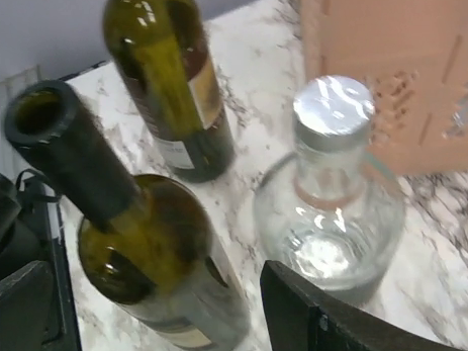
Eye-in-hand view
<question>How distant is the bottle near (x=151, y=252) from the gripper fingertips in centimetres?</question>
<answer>~6.0 cm</answer>
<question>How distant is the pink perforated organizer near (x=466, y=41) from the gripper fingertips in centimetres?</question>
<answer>~25.6 cm</answer>
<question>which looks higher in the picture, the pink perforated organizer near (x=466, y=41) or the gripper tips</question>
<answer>the pink perforated organizer near (x=466, y=41)</answer>
